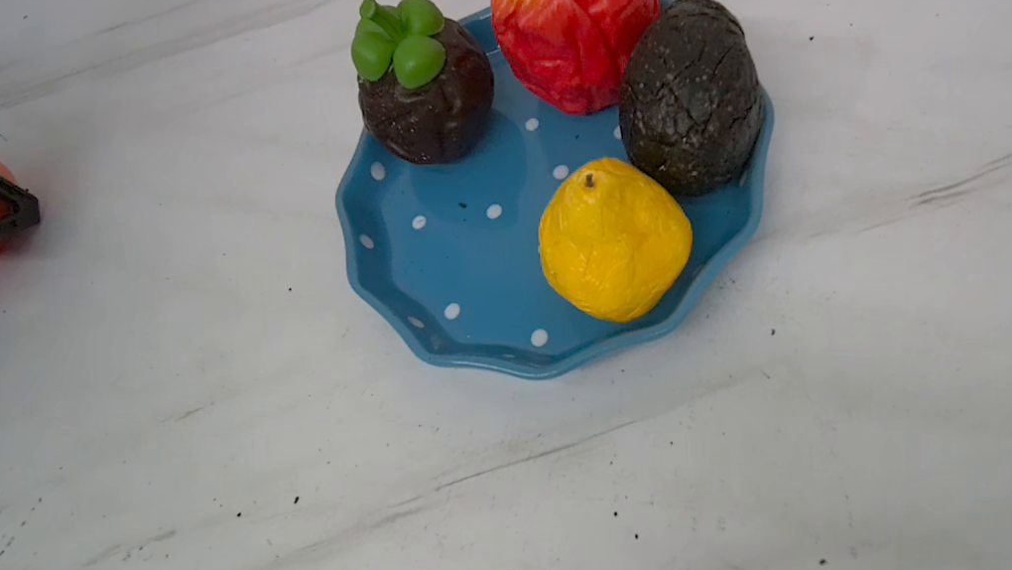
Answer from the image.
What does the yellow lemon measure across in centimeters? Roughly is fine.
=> 5 cm.
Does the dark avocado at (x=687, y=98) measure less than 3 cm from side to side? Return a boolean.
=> False
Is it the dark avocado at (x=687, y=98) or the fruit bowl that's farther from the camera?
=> The fruit bowl.
